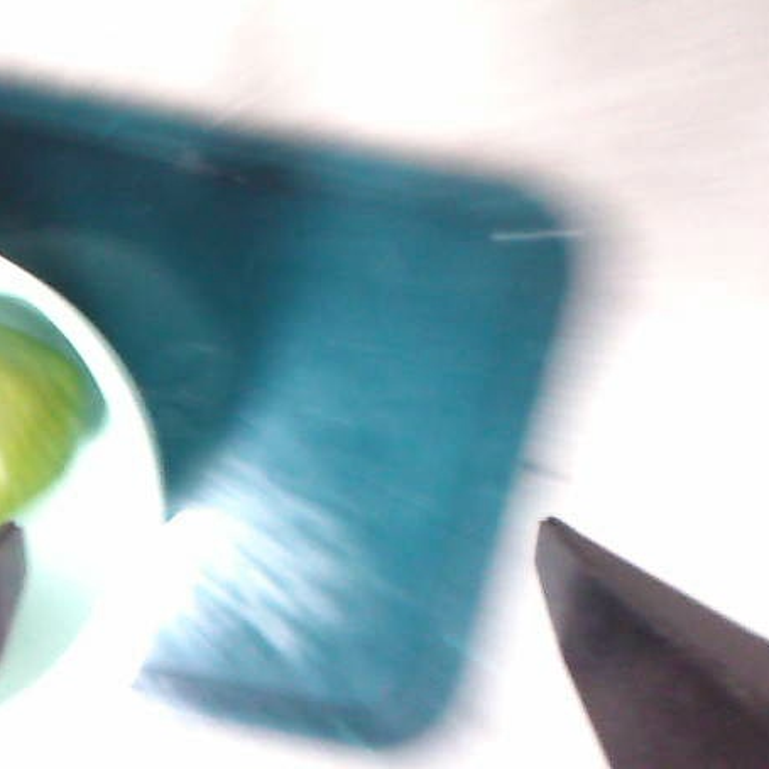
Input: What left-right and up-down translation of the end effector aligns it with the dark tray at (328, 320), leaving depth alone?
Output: Right by 0.011 m / up by 0.012 m.
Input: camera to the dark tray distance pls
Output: Approximately 0.194 m.
